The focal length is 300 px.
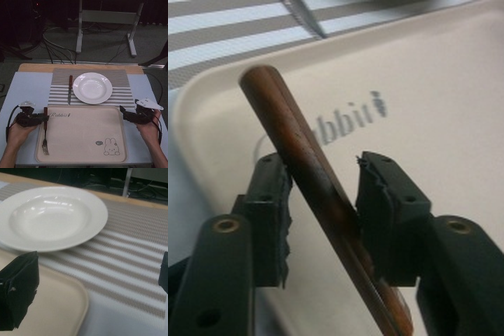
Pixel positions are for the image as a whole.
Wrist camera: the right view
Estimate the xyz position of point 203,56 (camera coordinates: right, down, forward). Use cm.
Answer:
(-7.3, -6.1, 15.9)

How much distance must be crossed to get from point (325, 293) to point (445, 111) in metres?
0.157

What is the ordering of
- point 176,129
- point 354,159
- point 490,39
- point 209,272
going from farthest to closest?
1. point 490,39
2. point 354,159
3. point 176,129
4. point 209,272

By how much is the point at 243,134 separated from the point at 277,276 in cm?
8.8

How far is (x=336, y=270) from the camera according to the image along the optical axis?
0.140 metres

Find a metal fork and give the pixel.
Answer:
(306, 17)

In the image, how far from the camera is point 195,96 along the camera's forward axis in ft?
0.447

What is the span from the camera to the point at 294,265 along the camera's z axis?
0.434 ft

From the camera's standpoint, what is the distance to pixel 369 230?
0.093 meters

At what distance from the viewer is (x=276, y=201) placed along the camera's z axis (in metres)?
0.074

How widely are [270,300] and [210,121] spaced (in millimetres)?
86

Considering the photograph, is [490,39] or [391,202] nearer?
[391,202]

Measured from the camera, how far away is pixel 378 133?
0.188m

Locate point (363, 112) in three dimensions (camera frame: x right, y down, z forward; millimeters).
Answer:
(16, -34, 190)

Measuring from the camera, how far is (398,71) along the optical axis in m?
0.222

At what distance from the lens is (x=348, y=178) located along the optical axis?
16.4 centimetres

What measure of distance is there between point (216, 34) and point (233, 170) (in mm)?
88

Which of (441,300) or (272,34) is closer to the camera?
(441,300)
